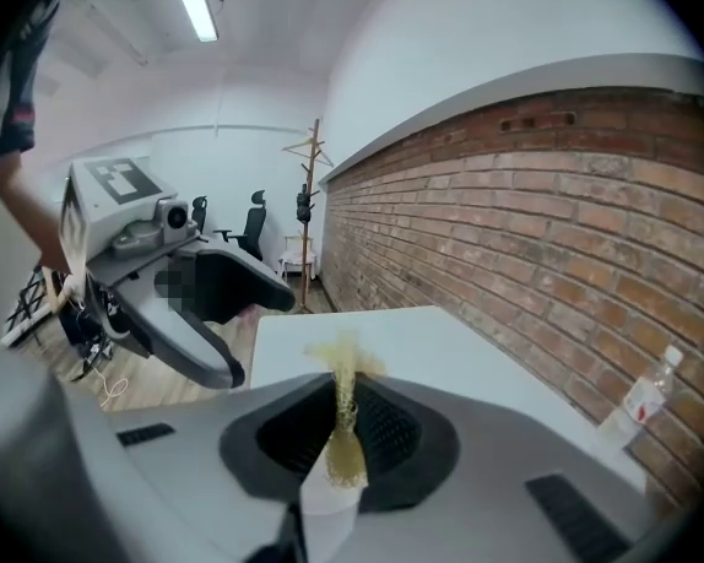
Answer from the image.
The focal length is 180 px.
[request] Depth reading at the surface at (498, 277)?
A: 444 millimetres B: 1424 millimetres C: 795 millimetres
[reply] A: 444 millimetres
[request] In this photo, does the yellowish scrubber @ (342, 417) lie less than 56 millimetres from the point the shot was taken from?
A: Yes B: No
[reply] B: No
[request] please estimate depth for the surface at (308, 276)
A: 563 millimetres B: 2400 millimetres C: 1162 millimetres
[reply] B: 2400 millimetres
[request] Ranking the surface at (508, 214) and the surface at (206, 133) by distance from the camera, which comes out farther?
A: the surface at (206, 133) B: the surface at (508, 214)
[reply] A: the surface at (206, 133)
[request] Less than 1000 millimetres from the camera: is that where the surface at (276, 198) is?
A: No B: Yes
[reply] A: No
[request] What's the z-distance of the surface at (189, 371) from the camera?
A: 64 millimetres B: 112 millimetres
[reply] A: 64 millimetres
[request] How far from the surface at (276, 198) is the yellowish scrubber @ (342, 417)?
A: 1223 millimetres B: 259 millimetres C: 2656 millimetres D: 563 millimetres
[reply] C: 2656 millimetres
